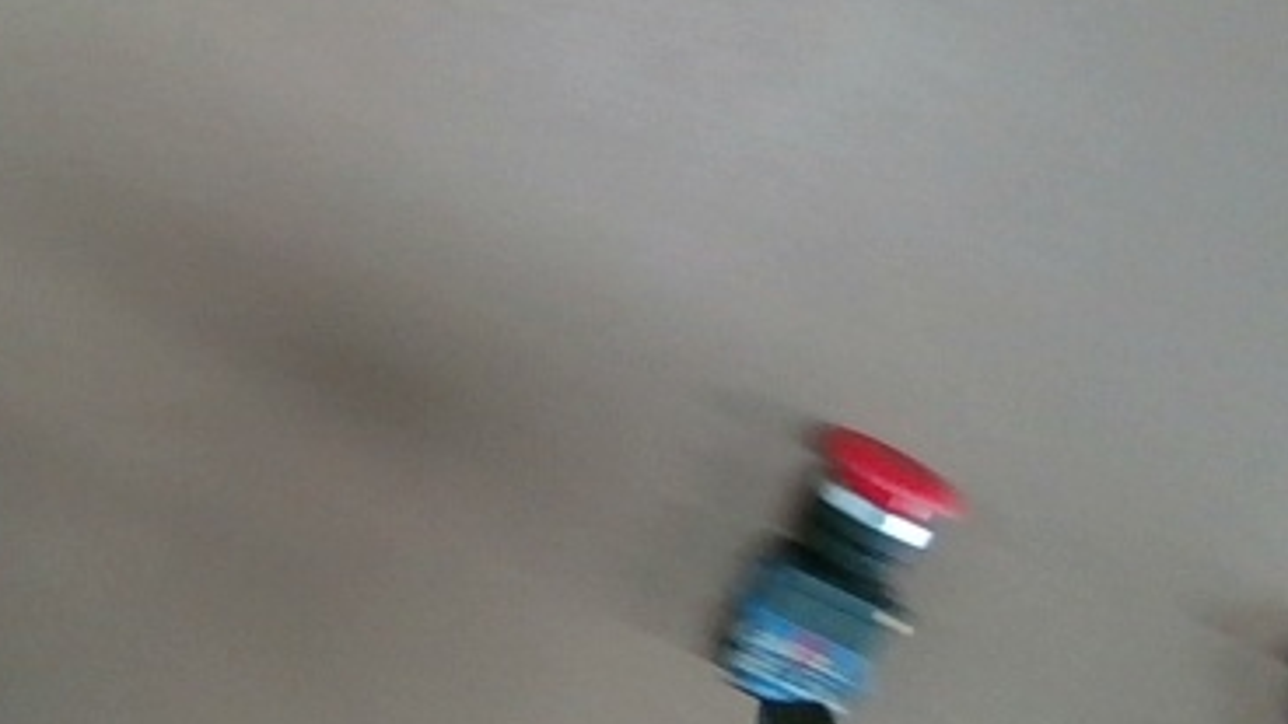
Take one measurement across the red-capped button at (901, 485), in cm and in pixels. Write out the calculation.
Actual span ≈ 4.3 cm
Opposite edges: (817, 443), (961, 515)
Apparent span = sqrt((961 - 817)^2 + (515 - 443)^2) = 161 px
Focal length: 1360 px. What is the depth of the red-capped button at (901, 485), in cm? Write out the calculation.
Depth = focal length * actual span / apparent span = 1360 * 4.3 / 161 = 36.3 cm
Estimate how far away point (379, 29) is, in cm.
39.4
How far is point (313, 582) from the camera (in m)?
0.412
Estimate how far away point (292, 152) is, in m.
0.399
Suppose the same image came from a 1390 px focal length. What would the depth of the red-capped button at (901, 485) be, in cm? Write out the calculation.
Depth = focal length * actual span / apparent span = 1390 * 4.3 / 161 = 37.1 cm
